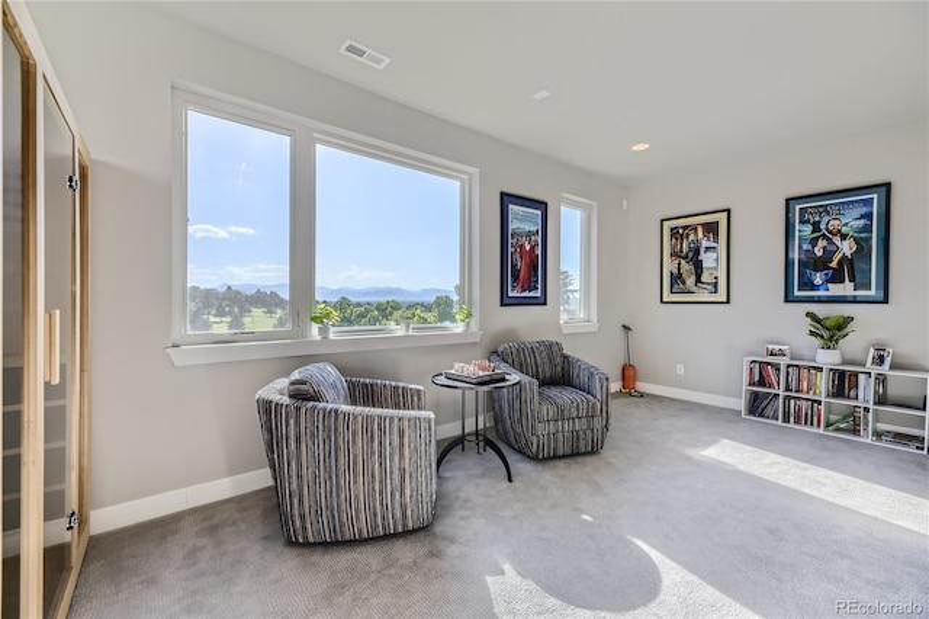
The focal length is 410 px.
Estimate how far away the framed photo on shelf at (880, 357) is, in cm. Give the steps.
Opposite edges: (867, 355), (891, 358)
Real size ≈ 21.5 cm
Size in the image = √((891 − 867)² + (358 − 355)²) = 24 px
Depth = focal length × real size / size in the image = 410 × 21.5 / 24 = 367.3 cm
